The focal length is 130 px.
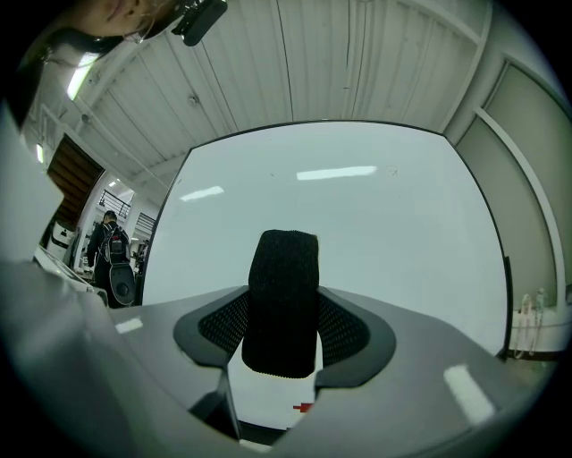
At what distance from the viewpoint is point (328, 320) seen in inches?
2.87

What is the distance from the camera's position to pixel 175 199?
0.37 m

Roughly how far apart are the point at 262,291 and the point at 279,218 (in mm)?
202

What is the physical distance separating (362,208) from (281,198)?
0.18 meters

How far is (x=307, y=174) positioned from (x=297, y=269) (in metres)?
0.27

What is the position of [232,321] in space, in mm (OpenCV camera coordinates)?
(-33, 58, 70)

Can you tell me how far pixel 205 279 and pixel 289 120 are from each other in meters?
1.84

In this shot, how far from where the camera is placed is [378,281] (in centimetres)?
20.7

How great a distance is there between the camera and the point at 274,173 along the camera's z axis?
33.5 cm

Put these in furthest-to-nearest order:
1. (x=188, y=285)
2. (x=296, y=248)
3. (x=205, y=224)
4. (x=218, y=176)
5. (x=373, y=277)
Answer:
(x=218, y=176), (x=205, y=224), (x=188, y=285), (x=373, y=277), (x=296, y=248)

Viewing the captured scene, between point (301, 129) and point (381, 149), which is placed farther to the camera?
point (301, 129)

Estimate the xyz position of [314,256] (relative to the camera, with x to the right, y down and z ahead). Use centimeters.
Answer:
(2.1, 2.2, 10.0)

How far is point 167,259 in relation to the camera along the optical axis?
0.29 metres

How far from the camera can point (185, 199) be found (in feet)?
1.18

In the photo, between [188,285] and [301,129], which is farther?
[301,129]

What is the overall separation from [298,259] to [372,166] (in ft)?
1.11

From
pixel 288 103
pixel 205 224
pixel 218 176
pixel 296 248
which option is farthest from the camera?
pixel 288 103

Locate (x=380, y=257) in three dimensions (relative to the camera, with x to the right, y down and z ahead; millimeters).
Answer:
(176, 57, 221)

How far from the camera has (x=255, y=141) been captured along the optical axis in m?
0.41

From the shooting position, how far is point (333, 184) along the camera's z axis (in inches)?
11.55

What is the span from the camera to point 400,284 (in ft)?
0.64

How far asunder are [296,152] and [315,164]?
7.2 cm

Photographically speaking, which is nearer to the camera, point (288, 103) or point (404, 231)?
point (404, 231)
